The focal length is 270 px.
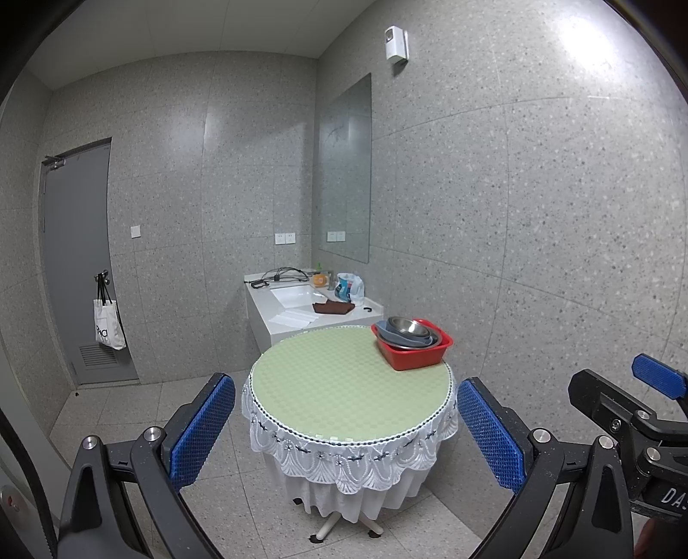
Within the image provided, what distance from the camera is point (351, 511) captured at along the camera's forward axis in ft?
1.875

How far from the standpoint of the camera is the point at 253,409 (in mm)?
585

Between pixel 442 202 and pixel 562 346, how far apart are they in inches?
25.75

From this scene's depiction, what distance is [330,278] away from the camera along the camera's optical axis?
182.4 centimetres

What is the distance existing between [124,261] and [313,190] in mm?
1482

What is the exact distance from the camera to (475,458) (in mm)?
850

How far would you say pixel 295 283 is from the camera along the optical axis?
5.796ft

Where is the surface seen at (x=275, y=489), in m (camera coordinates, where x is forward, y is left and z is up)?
(1.075, 0.360, -0.988)

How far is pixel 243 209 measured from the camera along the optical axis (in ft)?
5.456

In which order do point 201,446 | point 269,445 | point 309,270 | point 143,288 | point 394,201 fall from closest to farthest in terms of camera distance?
point 201,446 < point 269,445 < point 394,201 < point 143,288 < point 309,270

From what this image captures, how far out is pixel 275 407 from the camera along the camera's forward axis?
570 mm

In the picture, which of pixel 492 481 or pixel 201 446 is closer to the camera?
pixel 201 446

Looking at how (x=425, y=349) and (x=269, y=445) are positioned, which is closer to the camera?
(x=269, y=445)

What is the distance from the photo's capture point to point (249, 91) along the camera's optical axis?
4.686ft

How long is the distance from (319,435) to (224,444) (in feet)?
3.938

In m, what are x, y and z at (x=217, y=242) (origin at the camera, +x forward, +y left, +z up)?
(1.635, 0.867, 0.381)

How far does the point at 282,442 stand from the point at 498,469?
0.548 metres

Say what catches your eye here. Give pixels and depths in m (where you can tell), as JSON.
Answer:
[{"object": "round table", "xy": [336, 387], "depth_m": 0.656}, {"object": "steel bowl", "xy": [408, 326], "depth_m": 0.790}, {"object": "red tub", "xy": [416, 356], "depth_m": 0.715}, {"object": "white tote bag", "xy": [110, 328]}, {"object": "grey door", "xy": [75, 265]}, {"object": "white sink counter", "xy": [300, 307], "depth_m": 1.345}]
